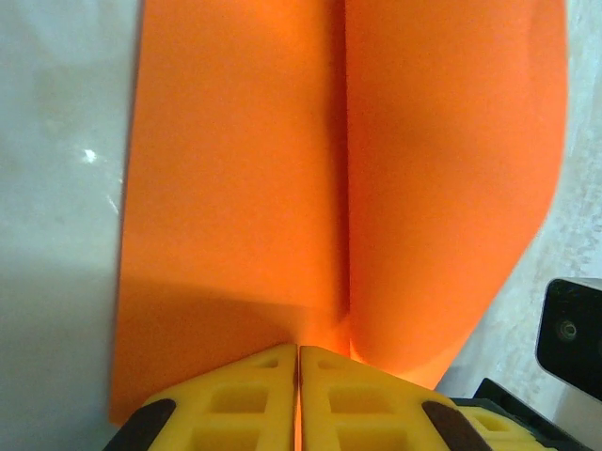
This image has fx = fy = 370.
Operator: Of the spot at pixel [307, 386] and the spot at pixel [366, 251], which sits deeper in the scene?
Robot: The more distant is the spot at pixel [366, 251].
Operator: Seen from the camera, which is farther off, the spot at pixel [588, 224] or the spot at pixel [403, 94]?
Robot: The spot at pixel [588, 224] is farther.
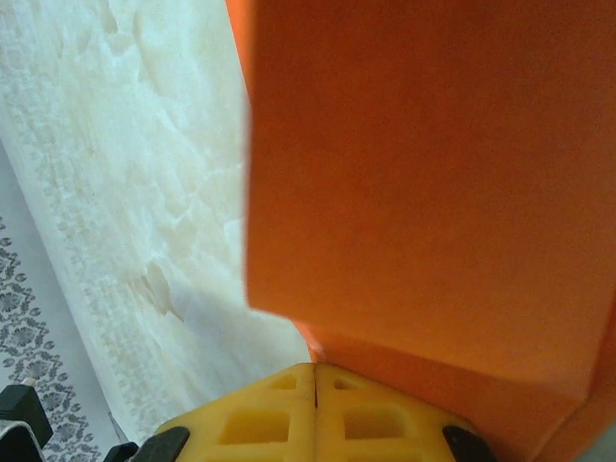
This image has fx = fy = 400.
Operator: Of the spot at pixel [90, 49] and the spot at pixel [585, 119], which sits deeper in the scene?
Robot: The more distant is the spot at pixel [90, 49].
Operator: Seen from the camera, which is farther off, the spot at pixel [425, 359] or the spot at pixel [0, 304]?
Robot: The spot at pixel [0, 304] is farther.
